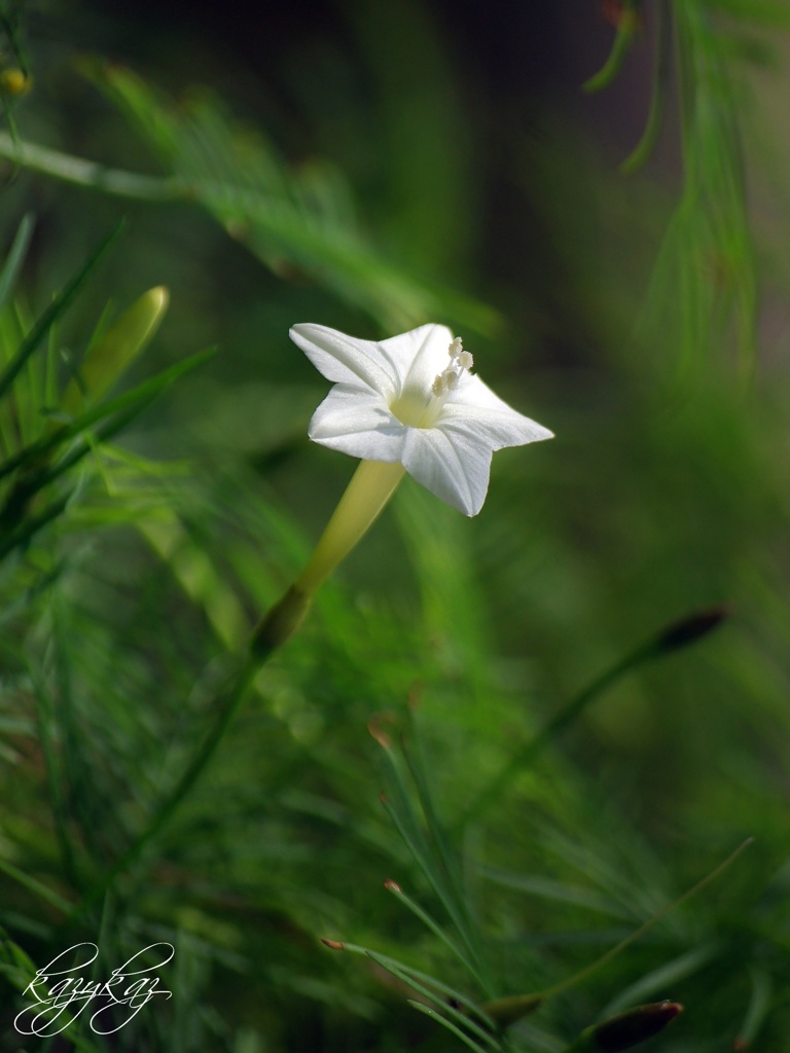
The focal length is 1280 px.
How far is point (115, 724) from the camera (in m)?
0.13
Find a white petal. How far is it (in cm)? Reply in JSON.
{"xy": [347, 358], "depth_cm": 10.4}
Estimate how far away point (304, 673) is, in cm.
14.3
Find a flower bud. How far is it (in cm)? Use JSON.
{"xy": [116, 351], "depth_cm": 11.0}
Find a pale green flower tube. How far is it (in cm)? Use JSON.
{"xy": [330, 549], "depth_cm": 10.7}
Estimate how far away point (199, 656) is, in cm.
14.6
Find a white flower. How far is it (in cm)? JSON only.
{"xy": [413, 407], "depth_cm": 11.0}
